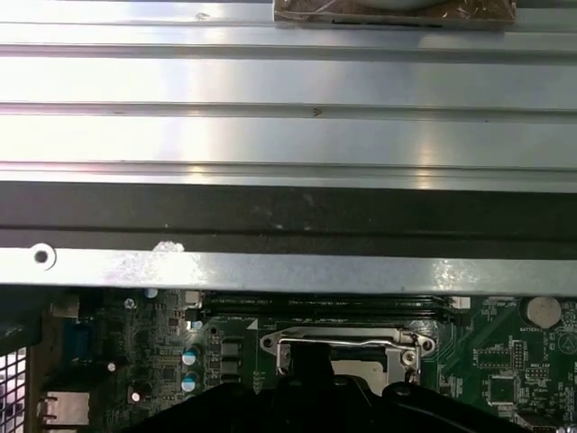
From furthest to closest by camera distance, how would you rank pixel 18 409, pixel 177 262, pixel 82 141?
pixel 82 141 > pixel 18 409 > pixel 177 262

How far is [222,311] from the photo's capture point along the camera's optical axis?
209mm

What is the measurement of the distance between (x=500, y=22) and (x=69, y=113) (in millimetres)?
290

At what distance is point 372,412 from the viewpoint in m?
0.095

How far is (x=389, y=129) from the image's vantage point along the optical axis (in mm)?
242

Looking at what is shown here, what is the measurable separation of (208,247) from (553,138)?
26.9 centimetres

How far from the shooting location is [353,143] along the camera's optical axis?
0.792 ft

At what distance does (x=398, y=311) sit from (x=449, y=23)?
0.621ft

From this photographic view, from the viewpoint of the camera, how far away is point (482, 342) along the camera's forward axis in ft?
0.689

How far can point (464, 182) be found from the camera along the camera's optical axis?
23.8 cm

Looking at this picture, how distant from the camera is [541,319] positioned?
204 mm

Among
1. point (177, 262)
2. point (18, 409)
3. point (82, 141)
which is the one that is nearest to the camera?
point (177, 262)

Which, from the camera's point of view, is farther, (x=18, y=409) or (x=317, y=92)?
(x=317, y=92)

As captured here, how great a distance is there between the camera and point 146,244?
2.49 inches

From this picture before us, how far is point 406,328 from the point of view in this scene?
0.208 metres

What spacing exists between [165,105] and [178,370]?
0.169 meters

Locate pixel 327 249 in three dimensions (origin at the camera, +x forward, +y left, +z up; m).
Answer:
(0.063, -0.007, -0.005)

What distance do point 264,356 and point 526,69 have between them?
0.837ft

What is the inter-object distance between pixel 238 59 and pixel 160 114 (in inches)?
2.52

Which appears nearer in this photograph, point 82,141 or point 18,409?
point 18,409

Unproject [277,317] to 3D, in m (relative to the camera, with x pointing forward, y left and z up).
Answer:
(0.210, 0.005, -0.057)

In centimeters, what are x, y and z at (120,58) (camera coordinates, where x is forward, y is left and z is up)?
(24.0, 11.2, 11.0)

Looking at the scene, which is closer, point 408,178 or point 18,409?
point 18,409
